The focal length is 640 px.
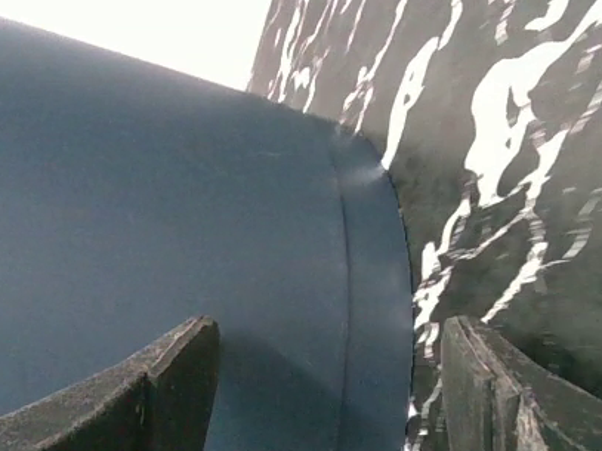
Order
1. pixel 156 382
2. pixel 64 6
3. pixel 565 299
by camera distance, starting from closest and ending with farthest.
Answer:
1. pixel 156 382
2. pixel 565 299
3. pixel 64 6

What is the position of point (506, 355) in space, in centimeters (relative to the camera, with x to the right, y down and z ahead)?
(3.6, 2.3, 10.9)

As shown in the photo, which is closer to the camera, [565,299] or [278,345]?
[565,299]

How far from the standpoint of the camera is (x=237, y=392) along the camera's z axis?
0.16m

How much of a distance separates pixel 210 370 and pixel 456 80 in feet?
0.37

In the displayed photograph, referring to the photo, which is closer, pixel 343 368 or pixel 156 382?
pixel 156 382

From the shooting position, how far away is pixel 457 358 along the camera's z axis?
0.400 ft

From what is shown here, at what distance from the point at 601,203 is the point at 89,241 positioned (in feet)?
0.37

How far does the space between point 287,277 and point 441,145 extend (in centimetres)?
6.2

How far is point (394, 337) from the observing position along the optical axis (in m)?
0.18

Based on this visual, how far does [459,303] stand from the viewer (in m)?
0.17

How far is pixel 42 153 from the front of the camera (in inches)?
6.15

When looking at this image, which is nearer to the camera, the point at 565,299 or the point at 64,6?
the point at 565,299

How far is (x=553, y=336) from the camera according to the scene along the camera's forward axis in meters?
0.13

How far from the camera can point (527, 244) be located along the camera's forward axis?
0.15 meters

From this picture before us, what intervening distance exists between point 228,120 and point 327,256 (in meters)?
0.05

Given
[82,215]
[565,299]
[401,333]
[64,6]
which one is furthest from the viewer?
[64,6]

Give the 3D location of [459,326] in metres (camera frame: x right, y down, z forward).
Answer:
(0.033, 0.021, 0.129)

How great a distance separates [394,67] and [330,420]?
0.413 ft

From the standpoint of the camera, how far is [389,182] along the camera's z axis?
211 millimetres

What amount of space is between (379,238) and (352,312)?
2.6cm

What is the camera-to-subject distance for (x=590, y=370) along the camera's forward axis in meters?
0.12

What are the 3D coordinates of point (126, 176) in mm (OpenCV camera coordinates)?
(-42, -12, 163)
